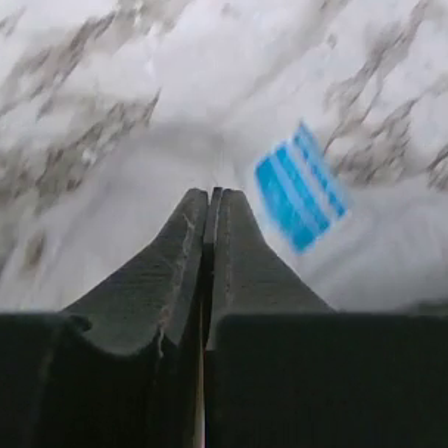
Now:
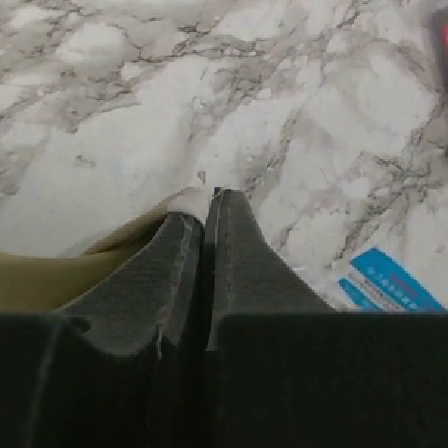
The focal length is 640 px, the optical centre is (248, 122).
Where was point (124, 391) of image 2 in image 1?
on the gripper
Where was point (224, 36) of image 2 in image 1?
out of view
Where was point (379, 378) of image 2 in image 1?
on the gripper
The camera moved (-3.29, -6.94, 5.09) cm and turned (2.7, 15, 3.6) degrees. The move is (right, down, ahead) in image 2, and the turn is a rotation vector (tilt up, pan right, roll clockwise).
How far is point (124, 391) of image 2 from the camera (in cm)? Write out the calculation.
Match in image 1: it moves with the camera, so can't triangulate
Depth ≈ 4.6 cm
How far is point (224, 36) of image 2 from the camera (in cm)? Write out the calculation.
Match in image 1: out of view, so can't triangulate
Depth ≈ 42.2 cm
